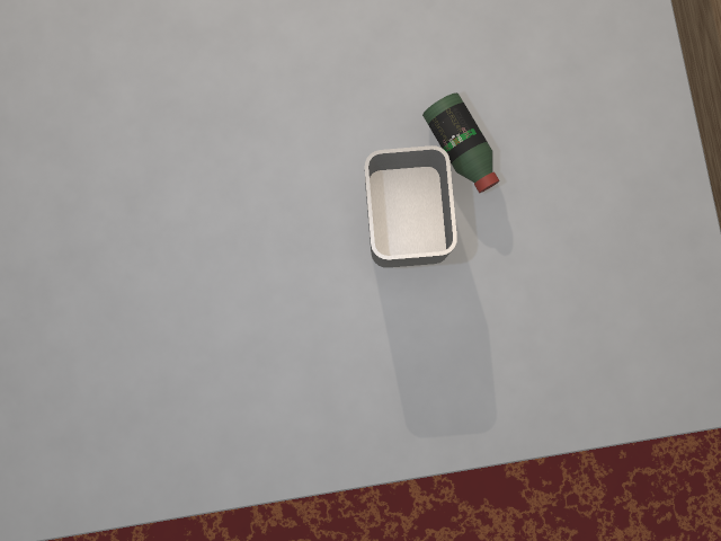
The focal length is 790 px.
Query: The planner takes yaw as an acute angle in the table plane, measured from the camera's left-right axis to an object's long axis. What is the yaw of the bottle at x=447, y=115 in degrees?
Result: 60
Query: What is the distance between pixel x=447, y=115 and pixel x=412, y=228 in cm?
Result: 15
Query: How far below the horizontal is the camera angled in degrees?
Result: 84
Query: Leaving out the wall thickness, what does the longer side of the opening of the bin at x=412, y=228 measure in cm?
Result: 12
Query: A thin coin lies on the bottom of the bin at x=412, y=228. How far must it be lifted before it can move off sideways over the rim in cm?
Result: 9
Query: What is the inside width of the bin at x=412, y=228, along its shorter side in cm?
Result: 9
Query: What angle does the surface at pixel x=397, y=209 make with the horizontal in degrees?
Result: 0
